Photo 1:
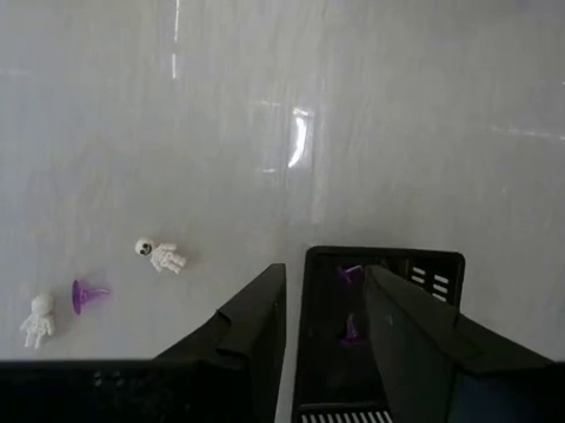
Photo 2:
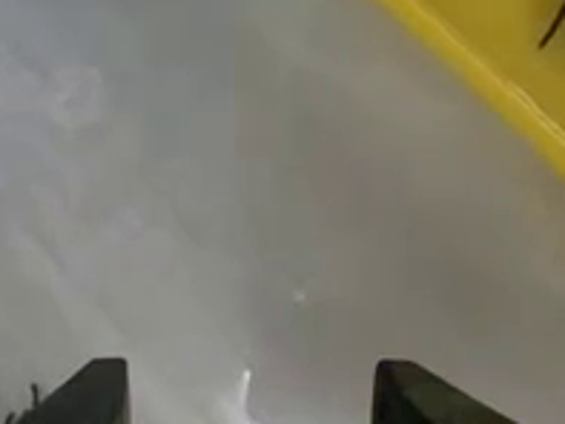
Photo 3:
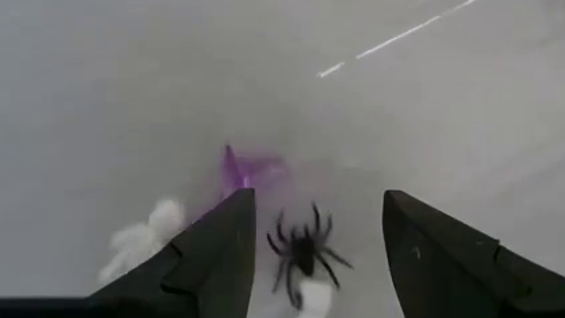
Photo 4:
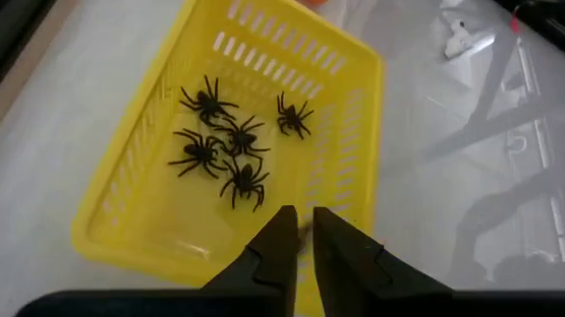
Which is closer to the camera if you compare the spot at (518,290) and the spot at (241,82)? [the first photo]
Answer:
The spot at (241,82) is in front.
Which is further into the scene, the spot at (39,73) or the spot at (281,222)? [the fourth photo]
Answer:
The spot at (39,73) is more distant.
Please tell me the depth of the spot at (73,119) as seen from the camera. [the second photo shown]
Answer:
25 cm.
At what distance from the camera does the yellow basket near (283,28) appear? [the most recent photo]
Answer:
Close to 19 cm.
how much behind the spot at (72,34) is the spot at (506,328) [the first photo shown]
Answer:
Just about 8 cm.
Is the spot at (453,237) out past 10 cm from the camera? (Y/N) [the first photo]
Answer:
Y.
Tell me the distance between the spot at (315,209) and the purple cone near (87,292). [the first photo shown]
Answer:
Somewhere around 17 cm.
